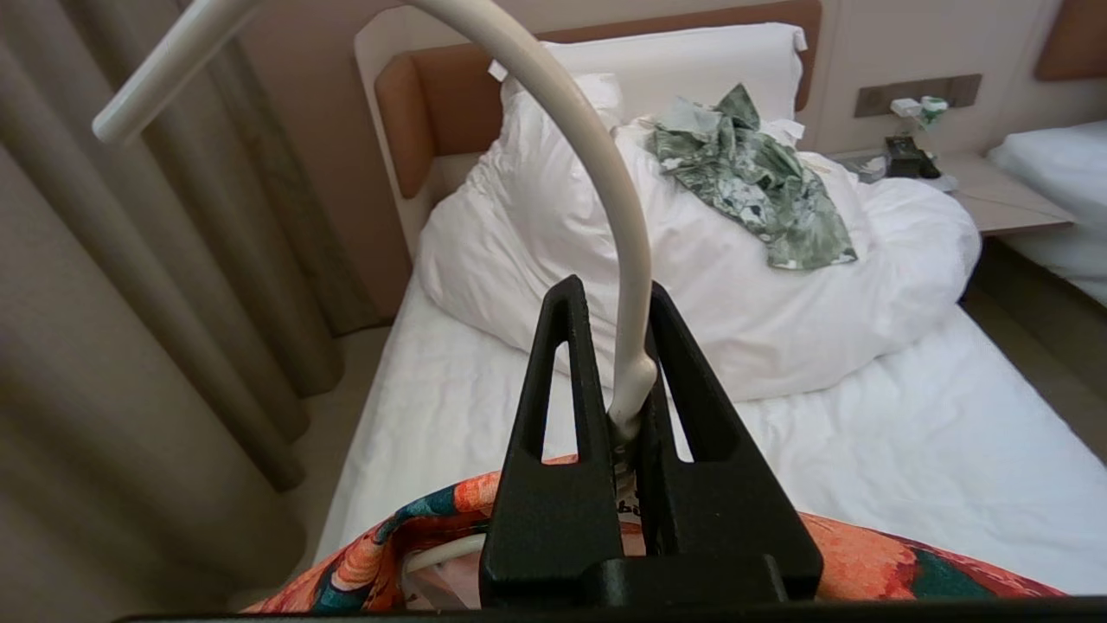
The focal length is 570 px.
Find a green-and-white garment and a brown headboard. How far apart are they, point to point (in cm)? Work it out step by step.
Green-and-white garment: at (752, 173), depth ≈ 95.2 cm
Brown headboard: at (406, 112), depth ≈ 145.4 cm
Offset across the image ≈ 77.3 cm
Depth offset = 145.4 - 95.2 = 50.2 cm
Total distance = √(offset across the image² + depth offset²) = √(77.3² + 50.2²) = 92.2 cm
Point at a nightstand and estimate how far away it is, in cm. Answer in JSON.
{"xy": [995, 190], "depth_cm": 163.4}
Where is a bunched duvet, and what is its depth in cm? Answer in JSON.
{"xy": [778, 285], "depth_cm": 95.0}
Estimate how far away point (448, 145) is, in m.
1.637
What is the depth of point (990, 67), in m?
1.690
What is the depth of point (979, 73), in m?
1.696
